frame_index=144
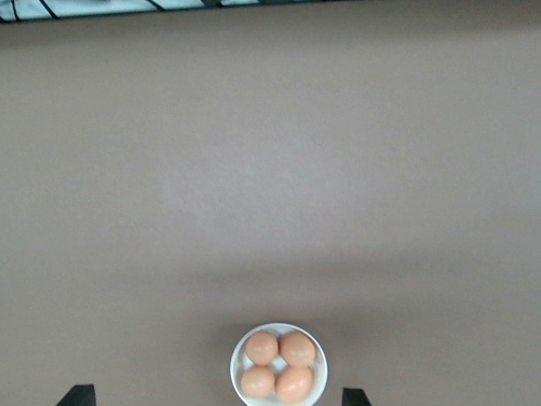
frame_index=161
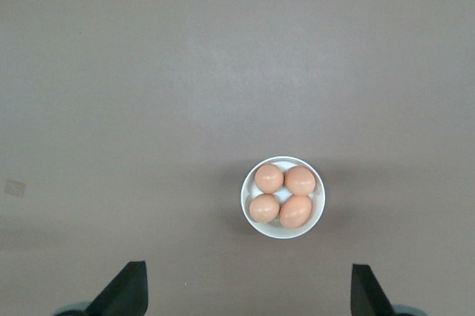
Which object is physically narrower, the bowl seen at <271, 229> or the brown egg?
The brown egg
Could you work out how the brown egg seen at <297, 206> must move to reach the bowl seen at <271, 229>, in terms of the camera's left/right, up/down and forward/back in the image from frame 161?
Left by 3.7 cm, down by 3.5 cm and forward by 1.3 cm
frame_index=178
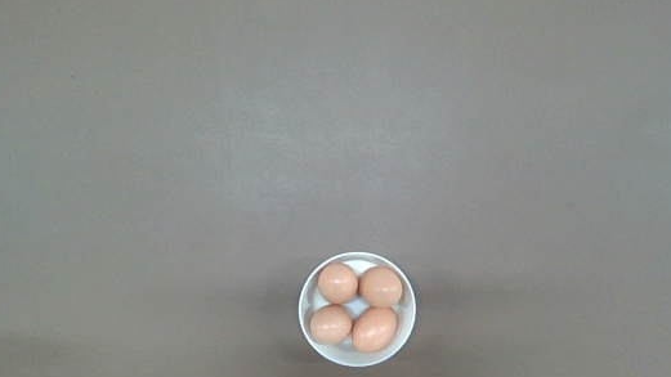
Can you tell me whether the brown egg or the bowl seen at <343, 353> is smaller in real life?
The brown egg
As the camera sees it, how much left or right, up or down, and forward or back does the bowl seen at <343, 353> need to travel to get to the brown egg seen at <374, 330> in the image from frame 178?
Right by 3.1 cm, up by 2.7 cm and back by 1.6 cm
